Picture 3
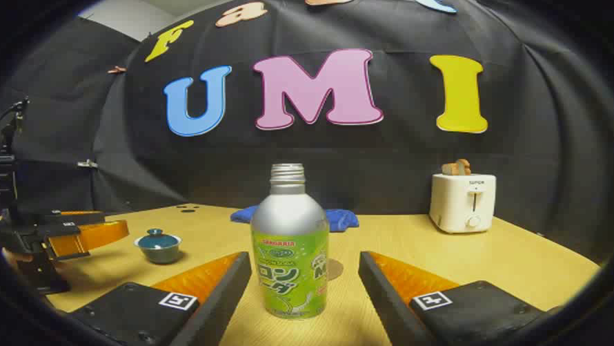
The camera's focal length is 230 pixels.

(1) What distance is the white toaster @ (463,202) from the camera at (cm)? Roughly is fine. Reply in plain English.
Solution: 41 centimeters or so.
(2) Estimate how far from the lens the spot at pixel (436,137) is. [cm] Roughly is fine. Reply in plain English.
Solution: Around 58 centimeters.
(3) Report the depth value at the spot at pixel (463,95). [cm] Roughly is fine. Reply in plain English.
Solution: 53 centimeters or so.
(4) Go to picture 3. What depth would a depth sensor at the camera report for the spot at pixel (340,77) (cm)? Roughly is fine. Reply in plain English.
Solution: 62 centimeters or so.
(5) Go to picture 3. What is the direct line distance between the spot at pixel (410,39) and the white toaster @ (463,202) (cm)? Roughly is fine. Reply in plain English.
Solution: Roughly 60 centimeters in a straight line.
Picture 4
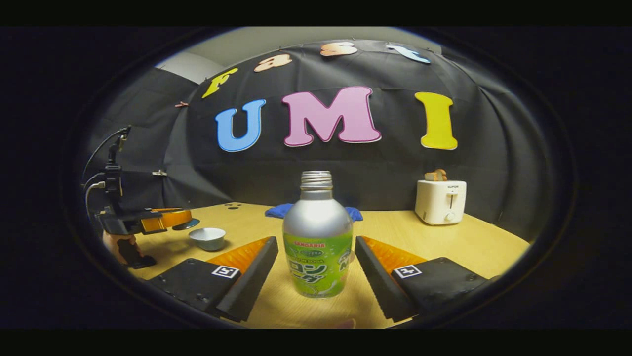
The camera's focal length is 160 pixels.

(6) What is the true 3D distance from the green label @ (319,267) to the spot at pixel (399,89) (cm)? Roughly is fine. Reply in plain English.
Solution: roughly 74 centimeters
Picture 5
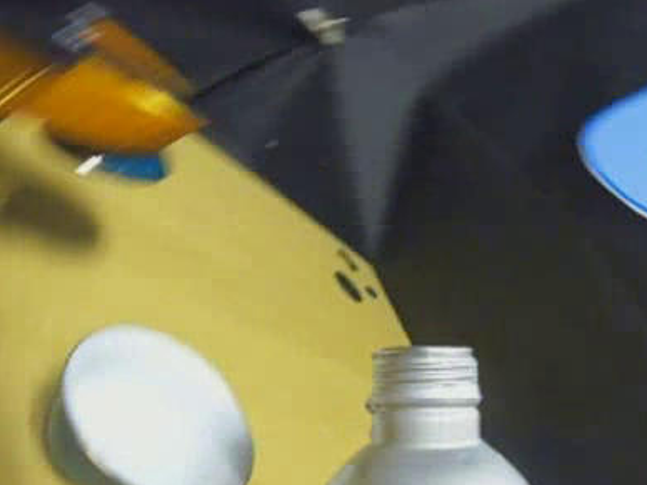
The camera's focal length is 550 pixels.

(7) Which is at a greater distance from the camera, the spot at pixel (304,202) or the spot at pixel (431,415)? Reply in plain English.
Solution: I think the spot at pixel (304,202).
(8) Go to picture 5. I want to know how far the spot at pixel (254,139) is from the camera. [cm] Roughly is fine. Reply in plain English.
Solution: Around 69 centimeters.
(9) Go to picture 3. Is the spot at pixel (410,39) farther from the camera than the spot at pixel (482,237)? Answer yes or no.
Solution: yes
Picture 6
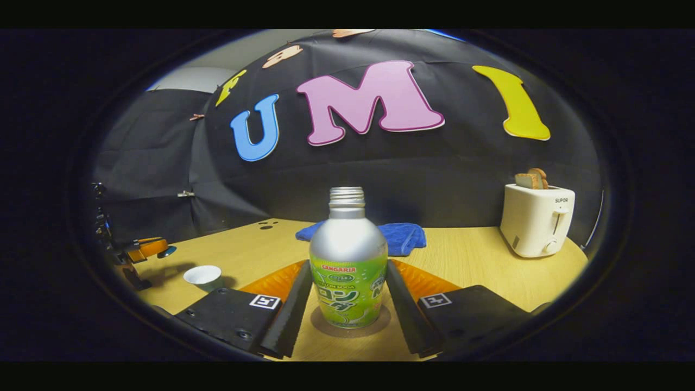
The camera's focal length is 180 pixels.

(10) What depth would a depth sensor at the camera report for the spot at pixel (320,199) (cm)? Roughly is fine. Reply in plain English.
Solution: It's about 57 centimeters away.
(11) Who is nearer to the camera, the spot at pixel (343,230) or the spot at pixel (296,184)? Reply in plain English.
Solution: The closer one is the spot at pixel (343,230).
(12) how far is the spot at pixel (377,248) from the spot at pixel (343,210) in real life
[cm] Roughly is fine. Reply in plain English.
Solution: I'd say 4 centimeters.
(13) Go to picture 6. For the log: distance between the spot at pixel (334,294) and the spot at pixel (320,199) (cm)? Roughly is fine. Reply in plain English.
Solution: About 46 centimeters apart.
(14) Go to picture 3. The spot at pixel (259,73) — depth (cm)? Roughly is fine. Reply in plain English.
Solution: Its depth is about 68 centimeters.
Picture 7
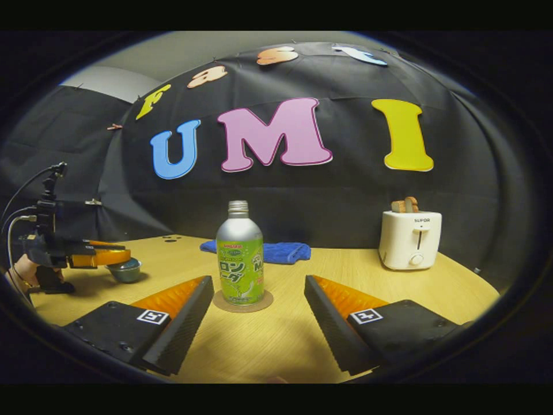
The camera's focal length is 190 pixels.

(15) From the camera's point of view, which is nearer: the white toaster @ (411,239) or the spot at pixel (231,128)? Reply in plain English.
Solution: The closer one is the white toaster @ (411,239).
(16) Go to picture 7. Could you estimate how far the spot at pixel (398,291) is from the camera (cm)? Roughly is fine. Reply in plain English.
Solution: Roughly 26 centimeters.
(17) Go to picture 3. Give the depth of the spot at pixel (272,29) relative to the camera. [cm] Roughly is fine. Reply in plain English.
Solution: The spot at pixel (272,29) sits about 65 centimeters away.
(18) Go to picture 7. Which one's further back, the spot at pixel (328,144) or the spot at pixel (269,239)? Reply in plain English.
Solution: I think the spot at pixel (269,239).
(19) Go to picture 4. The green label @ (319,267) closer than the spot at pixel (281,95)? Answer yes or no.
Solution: yes
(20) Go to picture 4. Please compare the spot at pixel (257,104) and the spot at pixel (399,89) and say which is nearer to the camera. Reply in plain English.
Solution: The spot at pixel (399,89).
